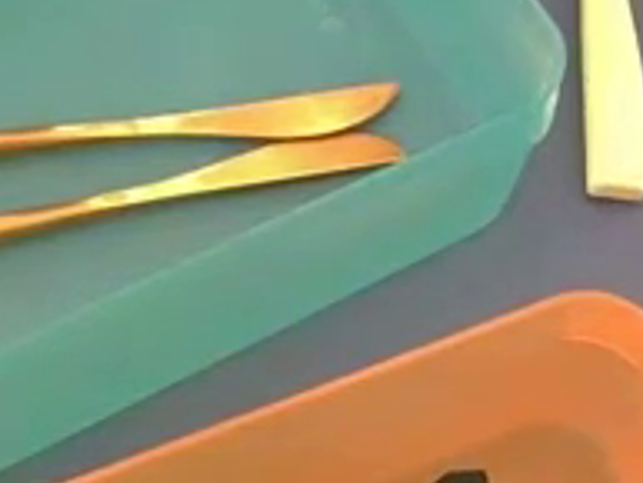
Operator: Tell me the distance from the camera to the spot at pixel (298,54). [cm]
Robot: 35.0 cm
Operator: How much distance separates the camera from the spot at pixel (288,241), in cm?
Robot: 26.4 cm
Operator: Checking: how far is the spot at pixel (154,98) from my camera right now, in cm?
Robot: 34.7 cm
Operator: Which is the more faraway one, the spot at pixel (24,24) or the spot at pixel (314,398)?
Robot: the spot at pixel (24,24)
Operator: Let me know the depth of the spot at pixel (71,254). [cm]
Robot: 32.5 cm
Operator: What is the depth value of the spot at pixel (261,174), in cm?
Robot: 32.9 cm
